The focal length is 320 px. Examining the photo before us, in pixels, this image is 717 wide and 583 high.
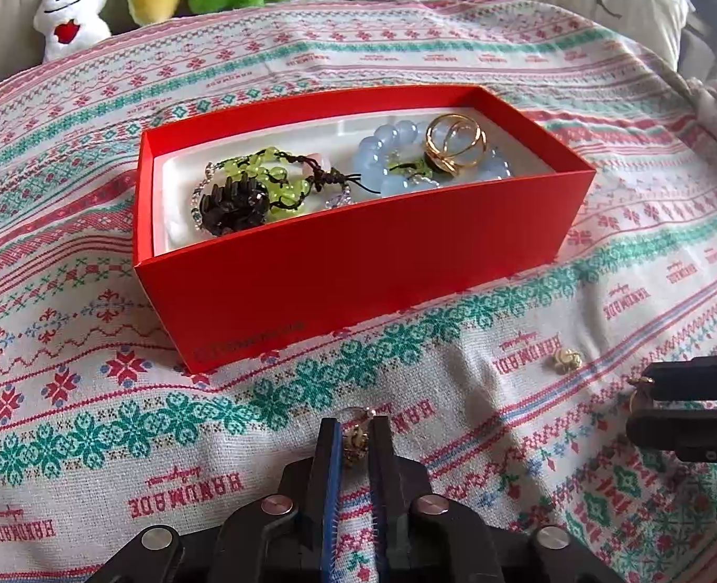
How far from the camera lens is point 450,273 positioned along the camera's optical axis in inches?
5.90

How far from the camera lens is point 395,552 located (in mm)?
63

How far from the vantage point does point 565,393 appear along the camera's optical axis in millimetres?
135

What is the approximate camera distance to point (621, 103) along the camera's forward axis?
349mm

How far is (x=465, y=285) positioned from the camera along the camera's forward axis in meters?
0.16

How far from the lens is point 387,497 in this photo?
0.259 feet

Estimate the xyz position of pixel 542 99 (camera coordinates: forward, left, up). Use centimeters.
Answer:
(31.1, -17.8, 19.1)

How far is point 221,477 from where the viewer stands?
0.10 m

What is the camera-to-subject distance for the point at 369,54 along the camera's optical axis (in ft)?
1.07

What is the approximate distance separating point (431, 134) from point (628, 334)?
13.2 cm

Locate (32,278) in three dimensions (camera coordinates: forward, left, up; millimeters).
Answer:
(139, 161, 11)

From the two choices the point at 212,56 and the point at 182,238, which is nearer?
the point at 182,238

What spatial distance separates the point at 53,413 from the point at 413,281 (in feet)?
0.47

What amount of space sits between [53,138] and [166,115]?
0.14 m

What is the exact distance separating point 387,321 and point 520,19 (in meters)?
0.50

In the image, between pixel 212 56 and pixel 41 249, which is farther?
pixel 212 56

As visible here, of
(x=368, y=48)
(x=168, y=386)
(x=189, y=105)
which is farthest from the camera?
(x=368, y=48)

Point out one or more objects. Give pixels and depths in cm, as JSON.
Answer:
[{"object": "gold earring", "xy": [355, 438], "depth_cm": 12.2}, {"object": "bedspread", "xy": [94, 389], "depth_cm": 10.7}]
